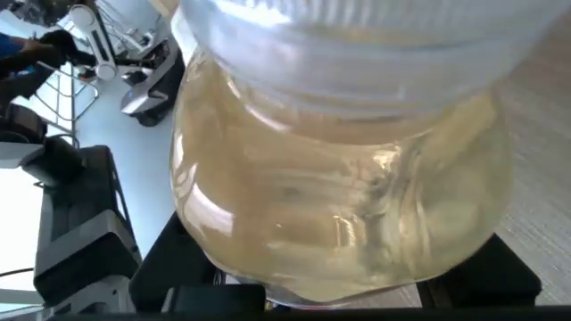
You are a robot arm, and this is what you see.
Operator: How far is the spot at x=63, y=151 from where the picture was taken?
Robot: Roughly 54.4 centimeters from the viewpoint.
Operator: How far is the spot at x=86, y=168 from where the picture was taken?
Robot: Roughly 57.8 centimeters from the viewpoint.
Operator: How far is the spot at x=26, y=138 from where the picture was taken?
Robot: Roughly 48.4 centimeters from the viewpoint.
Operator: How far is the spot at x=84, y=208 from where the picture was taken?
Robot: Roughly 52.0 centimeters from the viewpoint.
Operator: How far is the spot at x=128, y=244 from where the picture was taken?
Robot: Roughly 49.6 centimeters from the viewpoint.
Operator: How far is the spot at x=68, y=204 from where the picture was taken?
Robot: Roughly 53.3 centimeters from the viewpoint.
